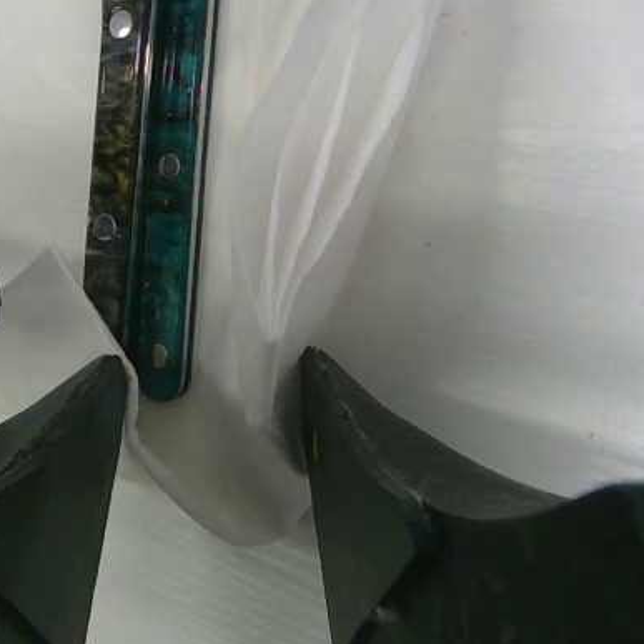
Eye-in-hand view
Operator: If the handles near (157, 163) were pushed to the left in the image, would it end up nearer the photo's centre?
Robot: no
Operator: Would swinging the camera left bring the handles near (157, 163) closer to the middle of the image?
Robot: yes
